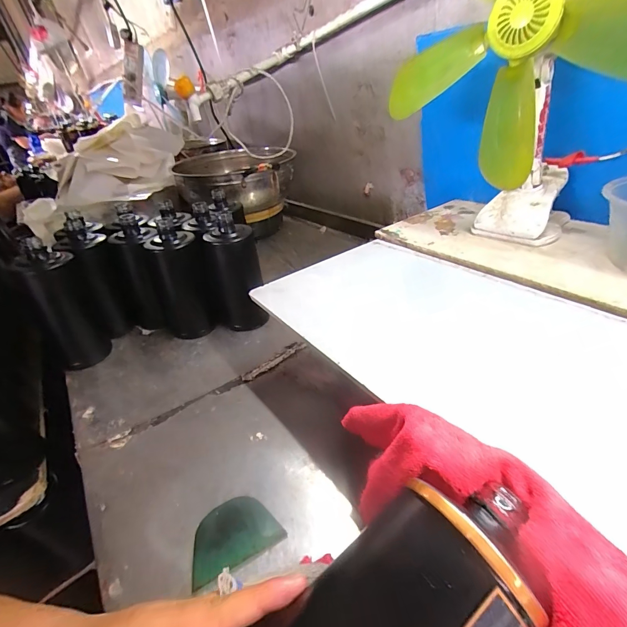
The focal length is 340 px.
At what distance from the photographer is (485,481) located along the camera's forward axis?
0.648ft

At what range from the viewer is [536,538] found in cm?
17.0

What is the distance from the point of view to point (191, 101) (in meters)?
0.764

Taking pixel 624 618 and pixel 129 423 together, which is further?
pixel 129 423

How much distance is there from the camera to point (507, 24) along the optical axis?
367mm

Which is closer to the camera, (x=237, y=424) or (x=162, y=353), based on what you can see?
(x=237, y=424)

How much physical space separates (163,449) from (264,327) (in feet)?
0.853

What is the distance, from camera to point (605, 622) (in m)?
0.144

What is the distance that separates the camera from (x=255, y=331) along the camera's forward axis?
23.67 inches

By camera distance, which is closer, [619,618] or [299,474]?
[619,618]

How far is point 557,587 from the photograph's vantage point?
0.155 meters

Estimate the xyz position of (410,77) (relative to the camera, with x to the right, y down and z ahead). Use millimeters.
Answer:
(129, -313, 455)

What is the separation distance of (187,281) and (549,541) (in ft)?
1.774

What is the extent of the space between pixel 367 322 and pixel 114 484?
356 millimetres

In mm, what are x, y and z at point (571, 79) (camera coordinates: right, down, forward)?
(328, -297, 434)

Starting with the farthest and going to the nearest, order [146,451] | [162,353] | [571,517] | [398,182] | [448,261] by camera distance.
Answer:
[398,182], [162,353], [448,261], [146,451], [571,517]

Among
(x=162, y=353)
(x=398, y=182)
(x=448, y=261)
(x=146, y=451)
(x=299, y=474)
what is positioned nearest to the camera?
(x=299, y=474)

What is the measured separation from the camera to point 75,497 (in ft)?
1.833

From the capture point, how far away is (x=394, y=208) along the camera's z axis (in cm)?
82.5

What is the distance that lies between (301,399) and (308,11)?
822 mm

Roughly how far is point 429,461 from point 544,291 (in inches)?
11.08

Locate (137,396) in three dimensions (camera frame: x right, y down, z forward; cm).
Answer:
(-24.6, 11.6, 48.0)

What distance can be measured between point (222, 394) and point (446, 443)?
34.4cm
